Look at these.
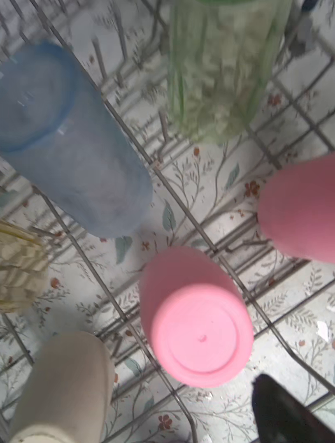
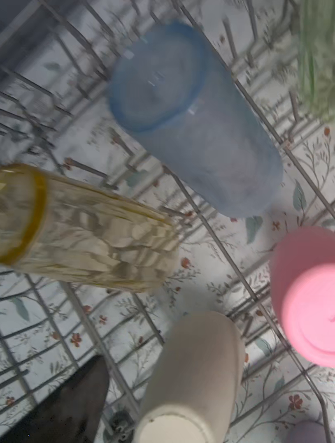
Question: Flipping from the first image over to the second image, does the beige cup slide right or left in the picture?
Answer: Right.

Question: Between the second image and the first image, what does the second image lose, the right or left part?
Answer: Right.

